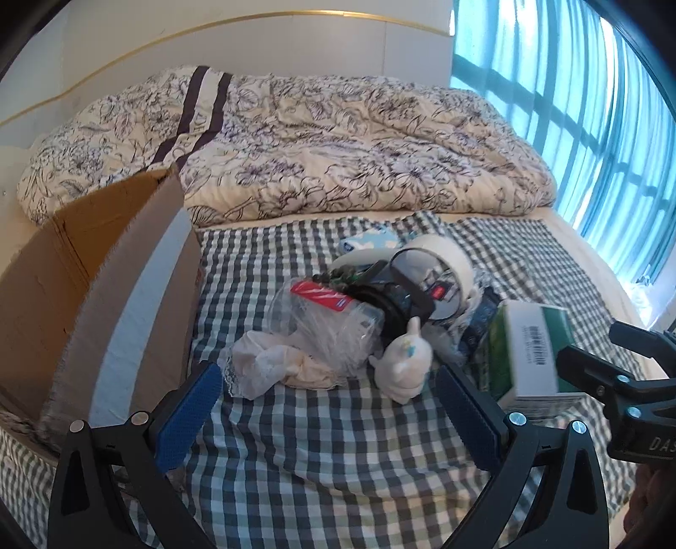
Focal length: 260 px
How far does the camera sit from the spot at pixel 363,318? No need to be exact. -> 201 millimeters.
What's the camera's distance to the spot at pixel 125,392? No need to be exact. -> 102 millimeters.
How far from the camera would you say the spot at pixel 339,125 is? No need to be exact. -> 583 millimeters.
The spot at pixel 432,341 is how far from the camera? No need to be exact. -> 215 millimeters.
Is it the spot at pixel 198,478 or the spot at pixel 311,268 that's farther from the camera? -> The spot at pixel 311,268.
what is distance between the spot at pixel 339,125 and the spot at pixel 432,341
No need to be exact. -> 604 millimeters.
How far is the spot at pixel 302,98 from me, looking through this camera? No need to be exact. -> 590 millimeters.
